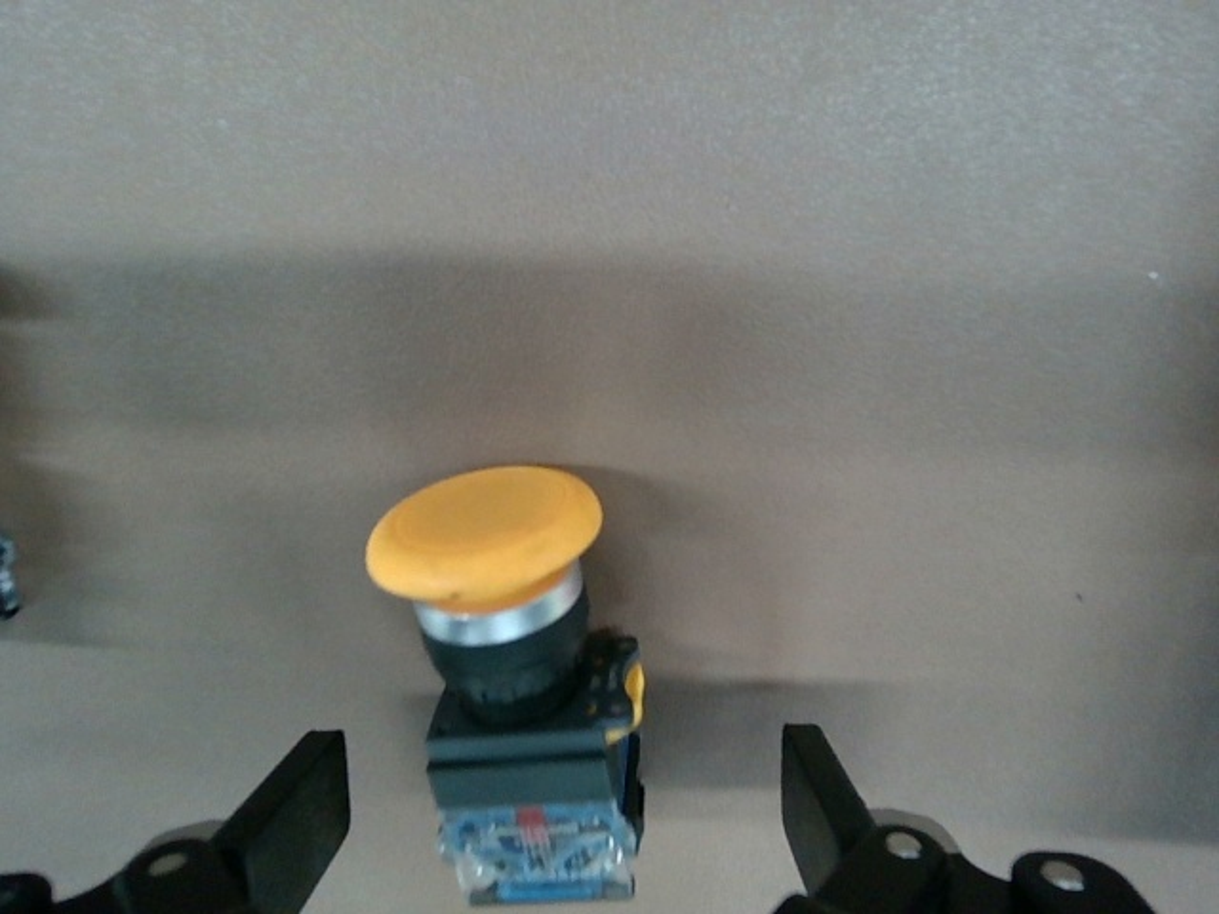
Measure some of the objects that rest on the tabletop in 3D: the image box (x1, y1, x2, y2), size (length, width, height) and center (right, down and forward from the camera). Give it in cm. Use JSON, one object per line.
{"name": "yellow push button switch", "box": [366, 467, 602, 613], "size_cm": [3.6, 1.4, 3.1], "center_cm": [-1.9, 1.2, 12.5]}

